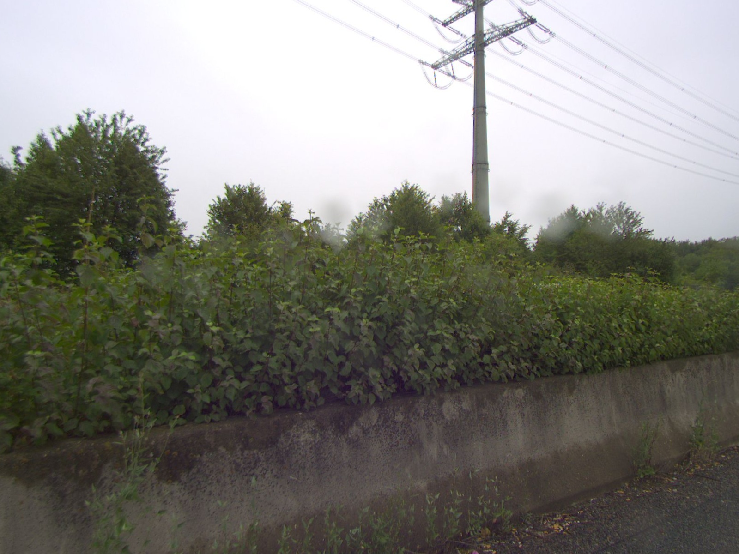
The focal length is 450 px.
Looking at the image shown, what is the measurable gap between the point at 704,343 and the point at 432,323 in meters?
3.62

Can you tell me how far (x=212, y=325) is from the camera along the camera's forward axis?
247 centimetres

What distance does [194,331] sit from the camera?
266 centimetres

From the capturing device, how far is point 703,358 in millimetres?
4725

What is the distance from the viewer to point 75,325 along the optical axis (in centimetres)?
197

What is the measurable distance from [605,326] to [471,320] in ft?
4.46

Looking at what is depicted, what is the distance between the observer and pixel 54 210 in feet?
75.2

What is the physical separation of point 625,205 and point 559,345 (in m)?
45.0

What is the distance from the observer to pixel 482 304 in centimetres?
314

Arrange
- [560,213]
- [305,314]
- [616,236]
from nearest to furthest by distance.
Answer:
[305,314] → [616,236] → [560,213]

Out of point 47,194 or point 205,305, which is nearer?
point 205,305

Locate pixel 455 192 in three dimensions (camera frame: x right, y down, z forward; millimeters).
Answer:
(8288, -7869, 44348)

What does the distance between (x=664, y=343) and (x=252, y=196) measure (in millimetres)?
30282

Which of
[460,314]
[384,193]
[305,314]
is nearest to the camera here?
[305,314]

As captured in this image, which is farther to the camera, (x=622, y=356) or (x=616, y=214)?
(x=616, y=214)

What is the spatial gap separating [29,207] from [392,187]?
26.5 metres

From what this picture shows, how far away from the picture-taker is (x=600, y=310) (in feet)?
14.1

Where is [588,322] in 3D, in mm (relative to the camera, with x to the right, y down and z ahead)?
(1777, 356, 3771)

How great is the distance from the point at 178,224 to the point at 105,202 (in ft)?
14.3

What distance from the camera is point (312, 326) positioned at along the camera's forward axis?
282cm

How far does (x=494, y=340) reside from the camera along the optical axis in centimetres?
342

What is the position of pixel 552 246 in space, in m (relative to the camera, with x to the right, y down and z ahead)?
(20.14, -3.21, 51.04)
